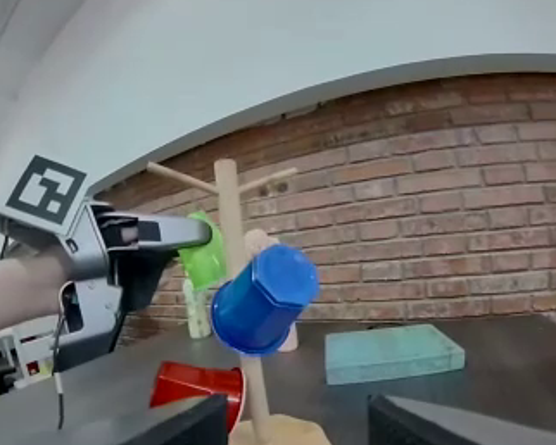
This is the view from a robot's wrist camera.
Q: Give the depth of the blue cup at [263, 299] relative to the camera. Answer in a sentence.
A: The estimated depth of the blue cup at [263, 299] from the camera is 0.158m.
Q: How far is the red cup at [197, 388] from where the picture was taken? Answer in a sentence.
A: The distance from the camera to the red cup at [197, 388] is 0.194m.
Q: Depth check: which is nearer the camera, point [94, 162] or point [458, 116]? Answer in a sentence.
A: Comparing point [94, 162] with point [458, 116], the nearer to the camera is point [458, 116].
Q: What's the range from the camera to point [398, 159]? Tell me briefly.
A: Judging by eye, point [398, 159] is 0.703m from the camera.
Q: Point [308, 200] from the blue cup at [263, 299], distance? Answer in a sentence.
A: Going straight from point [308, 200] to the blue cup at [263, 299] covers 0.676m.
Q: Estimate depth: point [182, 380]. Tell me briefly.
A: From the lens, point [182, 380] is about 0.196m away.
